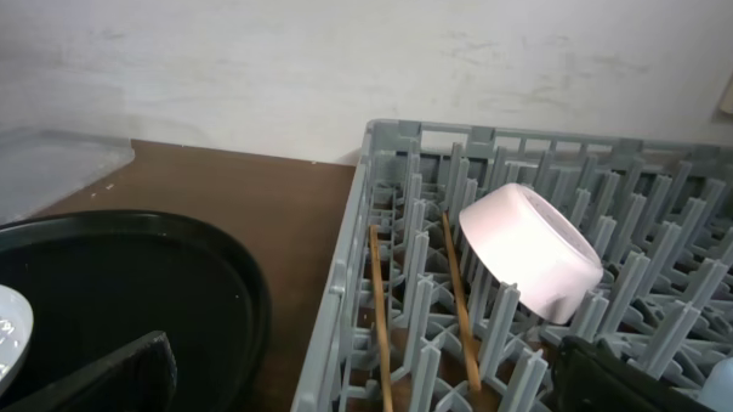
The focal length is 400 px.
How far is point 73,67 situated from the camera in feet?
2.18

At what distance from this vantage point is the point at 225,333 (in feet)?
1.06

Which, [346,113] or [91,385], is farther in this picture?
[346,113]

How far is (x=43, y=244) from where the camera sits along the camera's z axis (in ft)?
1.35

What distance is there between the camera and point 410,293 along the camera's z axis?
34.0 cm

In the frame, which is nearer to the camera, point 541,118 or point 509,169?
point 509,169

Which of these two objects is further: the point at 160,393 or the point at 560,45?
the point at 560,45

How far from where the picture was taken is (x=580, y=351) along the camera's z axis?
0.08 metres

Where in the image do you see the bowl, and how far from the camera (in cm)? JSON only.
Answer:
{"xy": [532, 246], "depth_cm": 28.0}

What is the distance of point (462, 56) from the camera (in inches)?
21.55

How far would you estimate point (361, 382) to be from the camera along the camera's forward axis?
0.28 m

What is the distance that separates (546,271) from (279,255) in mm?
268

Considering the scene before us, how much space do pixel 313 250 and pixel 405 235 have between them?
0.10 meters

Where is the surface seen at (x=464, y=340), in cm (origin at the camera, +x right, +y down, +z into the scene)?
(7.5, 10.3, 30.2)

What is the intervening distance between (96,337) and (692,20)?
715 millimetres

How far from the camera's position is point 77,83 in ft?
2.23

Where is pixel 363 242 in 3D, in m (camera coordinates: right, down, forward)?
(-0.003, 0.033, 0.361)

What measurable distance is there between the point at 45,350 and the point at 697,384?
0.49m
